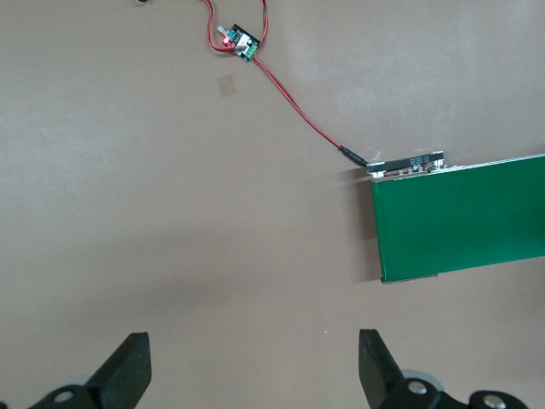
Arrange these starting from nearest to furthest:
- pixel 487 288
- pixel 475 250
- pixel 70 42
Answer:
pixel 475 250 < pixel 70 42 < pixel 487 288

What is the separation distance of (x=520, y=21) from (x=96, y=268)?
2.543ft

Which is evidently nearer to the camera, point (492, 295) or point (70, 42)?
point (70, 42)

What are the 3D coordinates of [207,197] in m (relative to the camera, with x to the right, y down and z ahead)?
(-0.105, -0.012, 0.574)

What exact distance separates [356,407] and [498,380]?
0.257 metres

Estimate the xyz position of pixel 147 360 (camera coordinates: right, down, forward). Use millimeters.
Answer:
(-53, 66, 150)

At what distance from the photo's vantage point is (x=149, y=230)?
58.3 centimetres

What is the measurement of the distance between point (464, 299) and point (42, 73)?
2.543 feet

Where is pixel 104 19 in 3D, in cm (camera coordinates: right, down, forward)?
(-25.3, -27.9, 53.5)

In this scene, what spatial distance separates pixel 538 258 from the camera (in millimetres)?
582

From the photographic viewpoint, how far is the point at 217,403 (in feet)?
2.064

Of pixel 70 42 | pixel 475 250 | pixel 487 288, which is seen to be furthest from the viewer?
pixel 487 288

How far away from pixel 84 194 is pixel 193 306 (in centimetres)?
25.6

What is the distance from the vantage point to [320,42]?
21.08 inches

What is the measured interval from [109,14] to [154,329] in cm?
50.9

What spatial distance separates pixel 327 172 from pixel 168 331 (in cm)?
38.2

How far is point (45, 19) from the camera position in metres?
0.537

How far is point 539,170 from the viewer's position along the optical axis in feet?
1.616

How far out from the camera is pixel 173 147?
563 millimetres

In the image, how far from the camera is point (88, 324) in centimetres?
60.9

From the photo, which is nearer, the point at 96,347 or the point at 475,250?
the point at 475,250

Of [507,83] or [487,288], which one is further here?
[487,288]

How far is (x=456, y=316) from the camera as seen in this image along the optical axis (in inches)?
23.58
